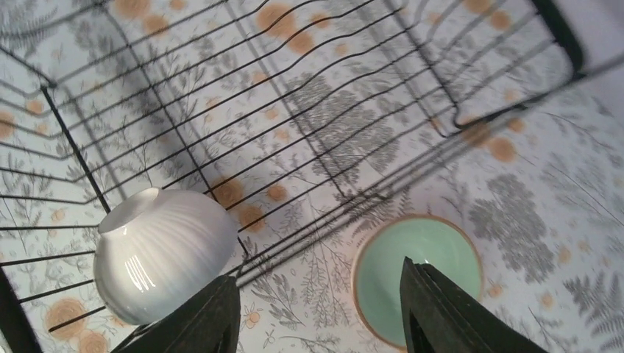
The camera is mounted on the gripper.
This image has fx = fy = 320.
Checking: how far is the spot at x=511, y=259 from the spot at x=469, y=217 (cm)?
6.8 cm

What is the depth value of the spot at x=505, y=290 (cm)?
35.7 cm

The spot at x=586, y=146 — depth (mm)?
392 mm

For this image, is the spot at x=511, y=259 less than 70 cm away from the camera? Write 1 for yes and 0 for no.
1

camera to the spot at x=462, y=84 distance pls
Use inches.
15.4 in

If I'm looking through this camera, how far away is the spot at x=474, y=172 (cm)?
37.6 cm

